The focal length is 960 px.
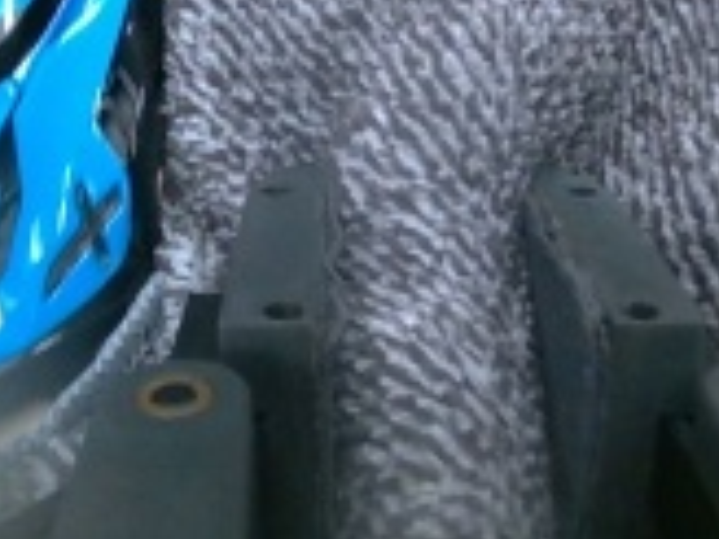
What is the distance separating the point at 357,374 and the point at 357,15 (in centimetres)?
3.4

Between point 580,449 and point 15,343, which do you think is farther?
point 15,343

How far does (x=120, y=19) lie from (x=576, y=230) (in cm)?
5.9

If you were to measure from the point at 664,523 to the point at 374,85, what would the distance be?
45 millimetres

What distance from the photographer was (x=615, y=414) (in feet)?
0.238

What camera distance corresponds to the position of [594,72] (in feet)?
0.302

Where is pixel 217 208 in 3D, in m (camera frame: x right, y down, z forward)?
(-0.014, -0.006, 0.093)

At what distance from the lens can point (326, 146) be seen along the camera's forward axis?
0.300 feet

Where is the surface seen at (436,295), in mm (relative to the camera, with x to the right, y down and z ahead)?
(7, 2, 85)

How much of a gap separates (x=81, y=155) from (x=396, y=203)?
0.127ft

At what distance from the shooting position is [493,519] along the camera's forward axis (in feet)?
0.254

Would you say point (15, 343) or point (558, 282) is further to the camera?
point (15, 343)

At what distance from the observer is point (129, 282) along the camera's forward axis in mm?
93

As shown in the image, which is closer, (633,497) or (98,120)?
(633,497)

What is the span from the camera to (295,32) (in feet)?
0.299

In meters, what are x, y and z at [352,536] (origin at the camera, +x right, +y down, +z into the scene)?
(-0.001, 0.021, 0.077)

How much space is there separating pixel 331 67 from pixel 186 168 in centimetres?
1.7

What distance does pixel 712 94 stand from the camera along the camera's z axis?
88 mm

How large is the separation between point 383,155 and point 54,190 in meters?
0.039

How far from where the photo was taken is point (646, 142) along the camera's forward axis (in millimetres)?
91

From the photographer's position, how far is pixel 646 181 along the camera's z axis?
9.1 cm
